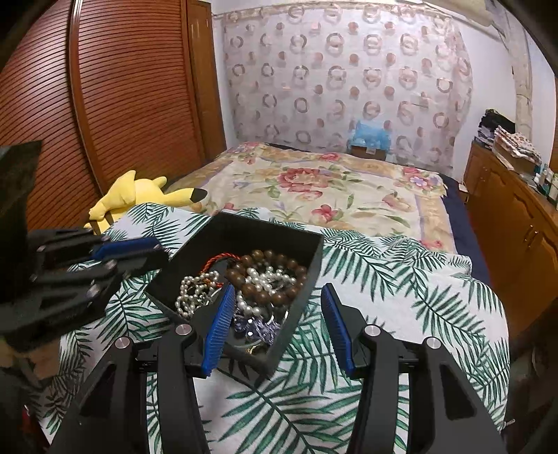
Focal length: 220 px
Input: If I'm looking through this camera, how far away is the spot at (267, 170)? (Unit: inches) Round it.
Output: About 46 in.
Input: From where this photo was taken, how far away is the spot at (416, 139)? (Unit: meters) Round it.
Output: About 1.44 m.
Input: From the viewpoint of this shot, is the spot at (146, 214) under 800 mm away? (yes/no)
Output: Yes.
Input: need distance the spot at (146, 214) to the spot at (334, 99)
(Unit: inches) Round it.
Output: About 72 in.
